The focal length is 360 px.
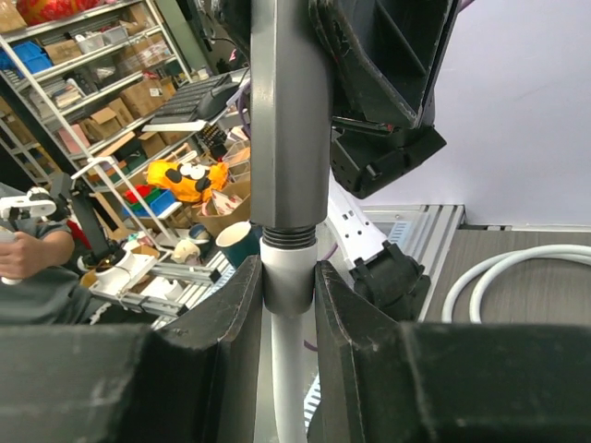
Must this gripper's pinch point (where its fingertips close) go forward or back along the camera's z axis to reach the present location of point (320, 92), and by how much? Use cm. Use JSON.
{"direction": "back", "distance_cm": 4.0}

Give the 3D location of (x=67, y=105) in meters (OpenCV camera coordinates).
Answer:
(-1.708, -0.862, 2.670)

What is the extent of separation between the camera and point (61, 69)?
2.599 meters

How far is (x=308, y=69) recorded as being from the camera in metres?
0.105

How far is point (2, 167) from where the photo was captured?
2.991m

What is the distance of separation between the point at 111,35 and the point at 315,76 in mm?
3360

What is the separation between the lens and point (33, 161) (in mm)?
3100

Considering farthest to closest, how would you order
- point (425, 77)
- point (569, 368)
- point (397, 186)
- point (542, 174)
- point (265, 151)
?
point (397, 186)
point (542, 174)
point (425, 77)
point (265, 151)
point (569, 368)

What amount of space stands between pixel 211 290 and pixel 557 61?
0.753 metres

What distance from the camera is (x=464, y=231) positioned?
0.685 m

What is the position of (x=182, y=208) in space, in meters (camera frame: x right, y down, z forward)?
(-0.815, -0.093, 2.574)

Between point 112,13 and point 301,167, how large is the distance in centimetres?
346.0

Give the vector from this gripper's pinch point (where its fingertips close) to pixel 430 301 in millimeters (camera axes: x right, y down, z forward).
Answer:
(220, 112, 436)

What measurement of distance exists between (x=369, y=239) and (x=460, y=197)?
1.130ft

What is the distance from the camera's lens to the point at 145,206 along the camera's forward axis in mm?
2342

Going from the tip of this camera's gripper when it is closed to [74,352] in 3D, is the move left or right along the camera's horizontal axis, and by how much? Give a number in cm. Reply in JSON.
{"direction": "left", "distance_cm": 1.7}

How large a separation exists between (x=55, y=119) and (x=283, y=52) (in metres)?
3.210

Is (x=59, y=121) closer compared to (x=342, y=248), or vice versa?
(x=342, y=248)

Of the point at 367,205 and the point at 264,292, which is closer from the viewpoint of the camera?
the point at 264,292

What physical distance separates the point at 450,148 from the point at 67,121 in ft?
9.495

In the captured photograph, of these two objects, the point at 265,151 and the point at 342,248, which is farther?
the point at 342,248

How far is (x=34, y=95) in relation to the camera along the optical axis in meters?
2.625

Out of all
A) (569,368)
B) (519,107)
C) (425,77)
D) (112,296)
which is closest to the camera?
(569,368)

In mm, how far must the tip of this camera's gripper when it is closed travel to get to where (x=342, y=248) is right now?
365

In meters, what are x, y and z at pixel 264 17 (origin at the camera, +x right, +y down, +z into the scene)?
(-0.009, -0.059, 0.105)

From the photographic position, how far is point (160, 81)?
10.067 ft

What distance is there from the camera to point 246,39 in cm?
10.9
